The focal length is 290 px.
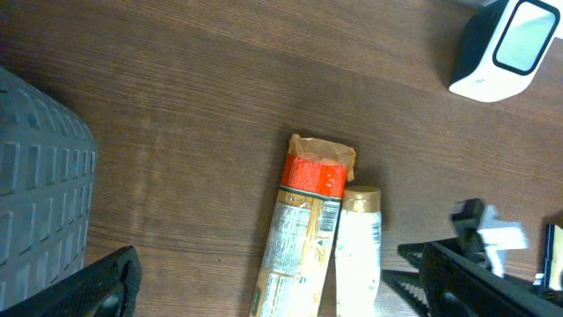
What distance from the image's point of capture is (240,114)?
0.36 m

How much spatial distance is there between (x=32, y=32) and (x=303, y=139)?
32.3cm

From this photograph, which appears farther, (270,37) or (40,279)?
(270,37)

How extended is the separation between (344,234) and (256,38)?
0.905 feet

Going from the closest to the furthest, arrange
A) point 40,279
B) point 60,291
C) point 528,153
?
point 60,291 < point 40,279 < point 528,153

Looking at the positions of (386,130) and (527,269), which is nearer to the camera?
(386,130)

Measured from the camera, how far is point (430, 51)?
1.396 ft

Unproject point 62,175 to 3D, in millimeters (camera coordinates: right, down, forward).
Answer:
(-171, 13, 220)

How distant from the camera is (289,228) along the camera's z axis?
0.34m

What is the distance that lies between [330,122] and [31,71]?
13.83 inches

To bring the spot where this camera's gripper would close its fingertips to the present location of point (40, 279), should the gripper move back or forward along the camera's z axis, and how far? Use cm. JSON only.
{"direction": "forward", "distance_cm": 9.9}

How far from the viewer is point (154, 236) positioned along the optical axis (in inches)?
13.32

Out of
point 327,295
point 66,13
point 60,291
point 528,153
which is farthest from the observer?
point 528,153

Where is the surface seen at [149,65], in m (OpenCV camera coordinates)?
(-0.158, -0.111, 0.335)

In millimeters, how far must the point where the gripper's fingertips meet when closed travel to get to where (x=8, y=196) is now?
152

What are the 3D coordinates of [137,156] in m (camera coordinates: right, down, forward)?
(-0.170, -0.004, 0.333)

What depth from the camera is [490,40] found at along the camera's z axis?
36.6cm

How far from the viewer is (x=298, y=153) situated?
1.155 feet

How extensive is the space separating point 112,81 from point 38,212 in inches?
7.59

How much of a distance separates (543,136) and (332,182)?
1.338ft

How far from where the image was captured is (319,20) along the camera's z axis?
1.262ft

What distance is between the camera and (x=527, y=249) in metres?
0.47

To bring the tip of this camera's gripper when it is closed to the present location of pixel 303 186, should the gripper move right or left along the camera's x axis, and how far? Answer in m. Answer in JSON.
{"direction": "right", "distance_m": 0.025}

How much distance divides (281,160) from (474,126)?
316 millimetres

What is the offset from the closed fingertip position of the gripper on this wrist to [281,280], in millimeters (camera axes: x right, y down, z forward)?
(0, 111, 246)

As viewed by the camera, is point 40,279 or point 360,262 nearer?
point 40,279

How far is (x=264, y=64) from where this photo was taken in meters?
0.37
